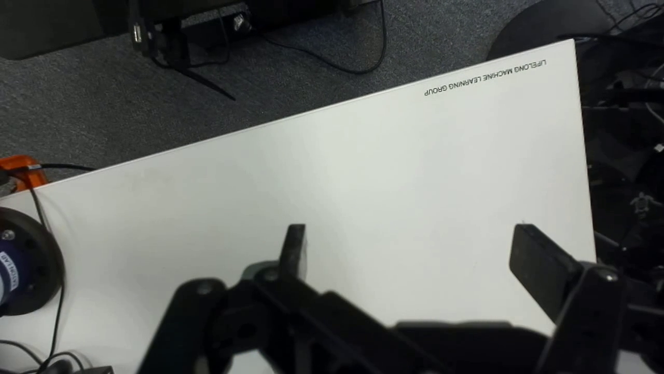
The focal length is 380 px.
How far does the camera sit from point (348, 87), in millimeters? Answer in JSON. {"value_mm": 1264}
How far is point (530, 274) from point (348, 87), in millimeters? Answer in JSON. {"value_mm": 1179}
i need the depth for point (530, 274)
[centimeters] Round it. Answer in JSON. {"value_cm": 14}
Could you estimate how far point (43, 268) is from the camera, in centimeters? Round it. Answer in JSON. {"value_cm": 52}
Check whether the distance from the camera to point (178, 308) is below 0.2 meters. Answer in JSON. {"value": true}
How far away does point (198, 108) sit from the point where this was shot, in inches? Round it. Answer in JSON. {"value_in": 51}
